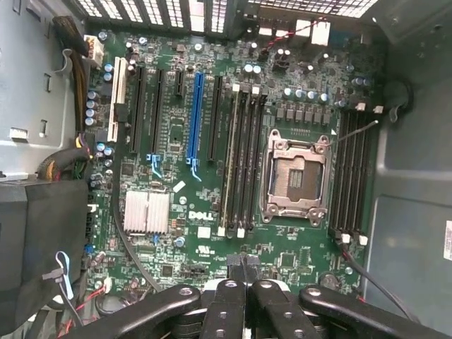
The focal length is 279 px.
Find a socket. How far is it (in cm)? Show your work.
Pixel: (296, 176)
Endpoints: (292, 217), (300, 141)
Apparent size = √((300 − 292)² + (217 − 141)²) = 76 px
Actual size ≈ 8.3 cm
Distance from the camera = focal length × actual size / apparent size = 279 × 8.3 / 76 = 30.5 cm
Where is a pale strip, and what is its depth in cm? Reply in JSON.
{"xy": [227, 166], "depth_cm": 29.7}
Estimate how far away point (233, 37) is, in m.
0.298
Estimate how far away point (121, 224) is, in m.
0.290
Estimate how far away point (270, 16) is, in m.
0.277
